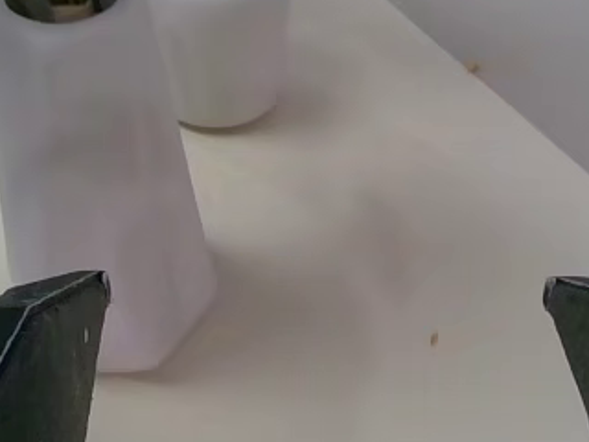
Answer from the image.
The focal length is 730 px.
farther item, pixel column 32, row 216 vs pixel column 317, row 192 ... Pixel column 317, row 192
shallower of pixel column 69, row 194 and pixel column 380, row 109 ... Pixel column 69, row 194
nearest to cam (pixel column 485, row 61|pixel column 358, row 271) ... Pixel column 358, row 271
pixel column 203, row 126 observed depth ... 36.2 cm
